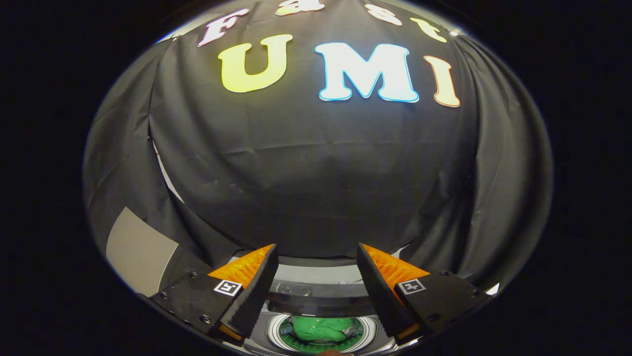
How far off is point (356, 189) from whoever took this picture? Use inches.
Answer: Roughly 26.1 inches.
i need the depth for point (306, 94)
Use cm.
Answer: It's roughly 49.1 centimeters from the lens.
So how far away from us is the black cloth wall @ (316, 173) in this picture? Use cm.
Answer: 63.8 centimeters from the camera.
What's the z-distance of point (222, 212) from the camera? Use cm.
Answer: It's about 75.0 centimeters away.
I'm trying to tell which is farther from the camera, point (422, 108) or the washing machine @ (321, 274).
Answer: The washing machine @ (321, 274), I'd say.
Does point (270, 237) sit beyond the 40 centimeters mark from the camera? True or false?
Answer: true
